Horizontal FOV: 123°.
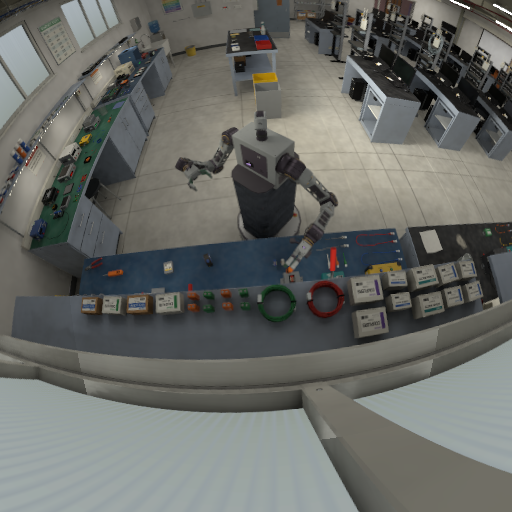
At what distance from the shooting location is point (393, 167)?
2.675m

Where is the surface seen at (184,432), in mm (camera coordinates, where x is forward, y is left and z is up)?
(204, 78, -194)

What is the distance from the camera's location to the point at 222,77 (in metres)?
3.894

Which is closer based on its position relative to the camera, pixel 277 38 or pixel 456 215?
pixel 456 215

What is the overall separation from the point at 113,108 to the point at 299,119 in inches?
104.67

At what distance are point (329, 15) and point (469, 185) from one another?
5.392m

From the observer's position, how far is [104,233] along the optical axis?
2.121m

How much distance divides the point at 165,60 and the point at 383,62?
417.6cm

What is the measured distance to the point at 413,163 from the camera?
8.848 ft

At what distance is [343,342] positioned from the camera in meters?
0.661

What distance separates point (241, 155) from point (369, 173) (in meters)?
1.981

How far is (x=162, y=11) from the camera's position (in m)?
3.500

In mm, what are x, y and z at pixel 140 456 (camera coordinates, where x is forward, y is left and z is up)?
(130, 94, -163)

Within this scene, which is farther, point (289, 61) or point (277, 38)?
point (277, 38)

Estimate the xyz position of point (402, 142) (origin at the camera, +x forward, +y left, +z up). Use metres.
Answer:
(2.806, -2.173, 1.684)

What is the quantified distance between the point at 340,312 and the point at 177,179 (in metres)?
2.714

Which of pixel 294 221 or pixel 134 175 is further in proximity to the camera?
pixel 134 175

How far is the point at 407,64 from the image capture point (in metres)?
1.992

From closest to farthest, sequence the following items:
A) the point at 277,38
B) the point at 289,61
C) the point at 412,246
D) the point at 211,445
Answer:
the point at 211,445 → the point at 412,246 → the point at 289,61 → the point at 277,38

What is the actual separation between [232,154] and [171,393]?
301.4cm

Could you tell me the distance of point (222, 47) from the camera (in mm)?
4799

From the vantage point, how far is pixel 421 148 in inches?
110.92

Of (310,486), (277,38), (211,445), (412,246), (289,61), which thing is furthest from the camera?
(277,38)
